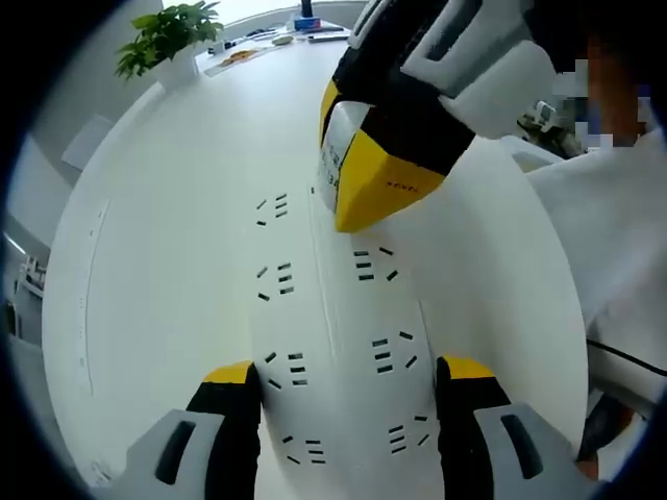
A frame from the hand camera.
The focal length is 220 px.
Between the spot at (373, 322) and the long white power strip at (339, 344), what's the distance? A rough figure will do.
Approx. 2 cm
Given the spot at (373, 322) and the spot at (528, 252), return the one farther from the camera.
The spot at (528, 252)
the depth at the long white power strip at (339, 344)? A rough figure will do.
Approx. 10 cm
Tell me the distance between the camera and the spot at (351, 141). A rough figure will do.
Approx. 7 cm
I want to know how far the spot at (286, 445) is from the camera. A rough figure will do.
Approx. 8 cm
